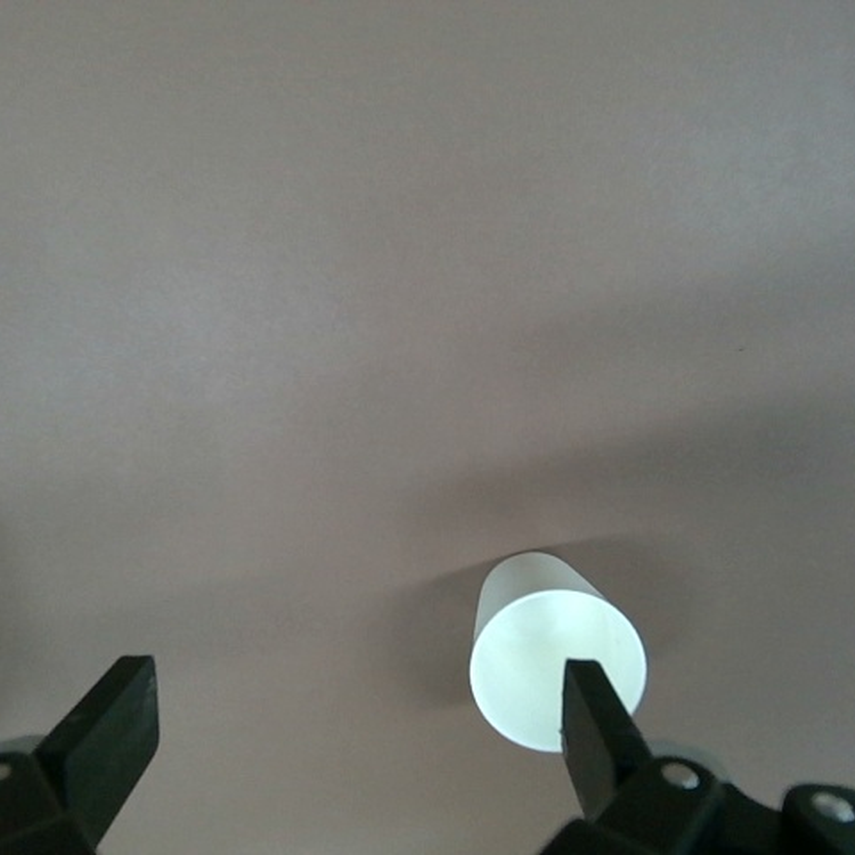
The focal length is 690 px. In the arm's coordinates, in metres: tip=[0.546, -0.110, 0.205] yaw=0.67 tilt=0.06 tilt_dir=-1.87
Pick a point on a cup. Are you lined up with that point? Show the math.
Cup: pixel (542, 615)
Where the gripper would land: (403, 500)
Error right in the picture ≈ 0.065 m
Error up in the picture ≈ -0.035 m
Picture right, in the arm's axes = (cos(yaw), sin(yaw)) = (cos(0.67), sin(0.67)) = (0.784, 0.621)
Picture up, in the arm's axes = (-sin(yaw), cos(yaw)) = (-0.621, 0.784)
Move = error right × picture right + error up × picture up = 0.065 × (0.784, 0.621) + (-0.035) × (-0.621, 0.784) = (0.073, 0.013) m
Target = tip + move = (0.546, -0.110) + (0.073, 0.013) = (0.619, -0.097) m
Length of the move = √(0.073² + 0.013²) = 0.074 m
Lined up (within 0.02 m)? 0.074 ≥ 0.02, so no
